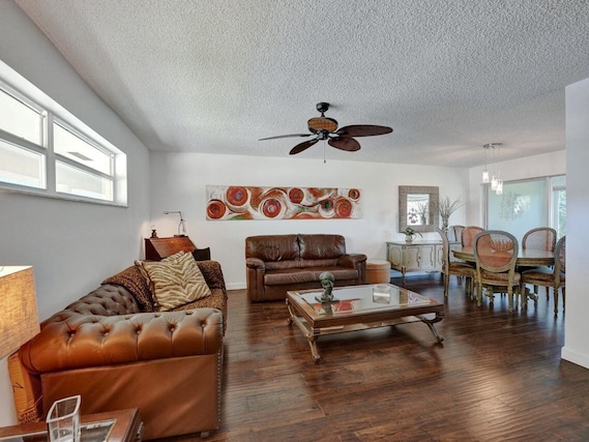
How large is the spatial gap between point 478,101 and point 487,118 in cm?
59

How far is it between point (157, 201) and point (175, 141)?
3.79ft

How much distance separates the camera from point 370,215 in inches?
216

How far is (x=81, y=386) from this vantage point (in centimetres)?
128

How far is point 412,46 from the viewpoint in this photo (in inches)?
69.2

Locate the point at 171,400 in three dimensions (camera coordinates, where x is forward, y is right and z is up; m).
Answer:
(1.42, -0.69, -0.99)

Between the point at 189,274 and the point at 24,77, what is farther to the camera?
the point at 189,274

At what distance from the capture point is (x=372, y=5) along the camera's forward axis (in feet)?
4.63

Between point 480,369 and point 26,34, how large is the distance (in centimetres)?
385

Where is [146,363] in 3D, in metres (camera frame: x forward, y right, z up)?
(1.37, -0.80, -0.77)

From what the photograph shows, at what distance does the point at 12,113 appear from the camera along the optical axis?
4.71 feet

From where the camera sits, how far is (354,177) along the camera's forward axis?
17.6 feet

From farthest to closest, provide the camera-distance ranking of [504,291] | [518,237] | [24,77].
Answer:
[518,237] > [504,291] > [24,77]

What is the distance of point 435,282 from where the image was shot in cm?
511

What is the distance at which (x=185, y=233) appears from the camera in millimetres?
4415

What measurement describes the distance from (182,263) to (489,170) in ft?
20.6

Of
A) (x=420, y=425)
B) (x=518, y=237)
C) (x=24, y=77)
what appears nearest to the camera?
(x=24, y=77)

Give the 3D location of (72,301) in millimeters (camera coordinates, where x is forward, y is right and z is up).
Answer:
(1809, -1605, -583)

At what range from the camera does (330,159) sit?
5.14 meters

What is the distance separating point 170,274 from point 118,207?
1.07 metres

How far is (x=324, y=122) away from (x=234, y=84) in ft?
2.83

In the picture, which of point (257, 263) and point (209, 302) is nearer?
point (209, 302)

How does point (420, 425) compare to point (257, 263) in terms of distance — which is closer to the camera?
point (420, 425)
